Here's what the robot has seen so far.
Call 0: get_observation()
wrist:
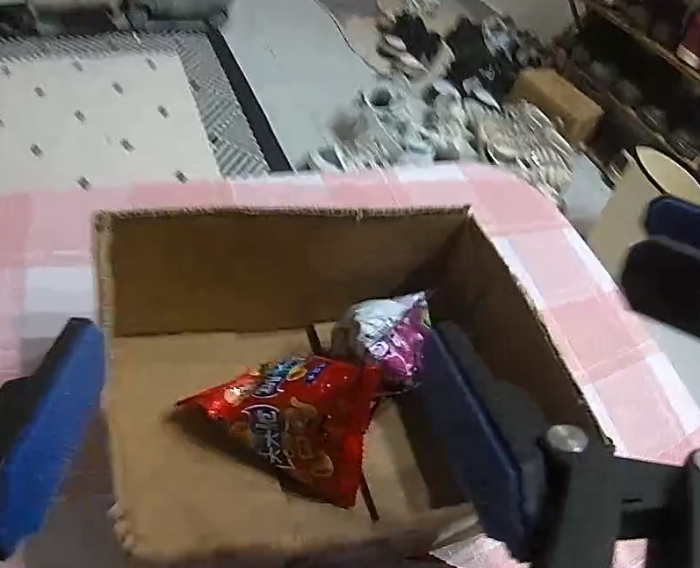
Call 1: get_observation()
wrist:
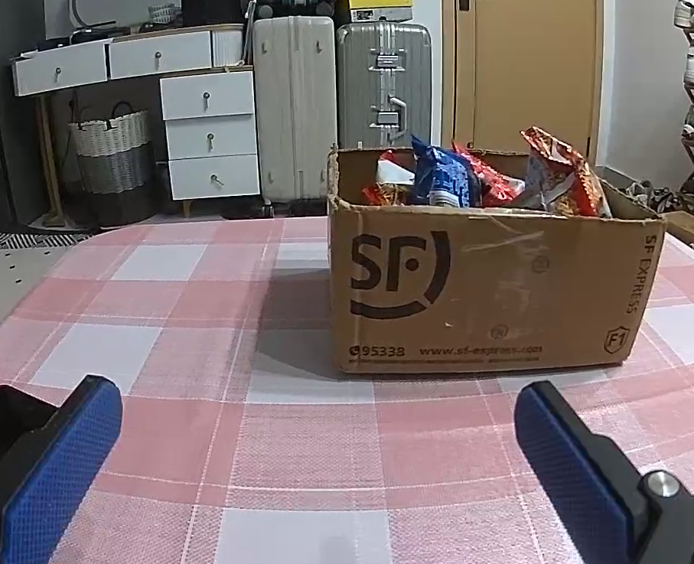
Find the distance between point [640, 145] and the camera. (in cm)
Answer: 209.3
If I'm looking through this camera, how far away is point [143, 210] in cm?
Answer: 171.2
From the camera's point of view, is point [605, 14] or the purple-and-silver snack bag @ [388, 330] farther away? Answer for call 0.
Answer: point [605, 14]
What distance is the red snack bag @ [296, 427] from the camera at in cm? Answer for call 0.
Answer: 24.2
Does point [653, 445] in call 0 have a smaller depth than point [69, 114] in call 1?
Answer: Yes.
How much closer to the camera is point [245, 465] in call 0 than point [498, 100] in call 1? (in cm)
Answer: 191.7
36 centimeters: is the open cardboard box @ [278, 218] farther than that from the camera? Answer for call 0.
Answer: No.
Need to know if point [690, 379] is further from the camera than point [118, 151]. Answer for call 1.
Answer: No.
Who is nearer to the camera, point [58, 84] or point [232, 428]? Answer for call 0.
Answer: point [232, 428]
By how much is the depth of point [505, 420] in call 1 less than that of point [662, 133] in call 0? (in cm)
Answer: 113.1
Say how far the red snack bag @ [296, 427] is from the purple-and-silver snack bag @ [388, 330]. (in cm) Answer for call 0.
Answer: 6.3
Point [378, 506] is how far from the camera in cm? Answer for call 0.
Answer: 26.2
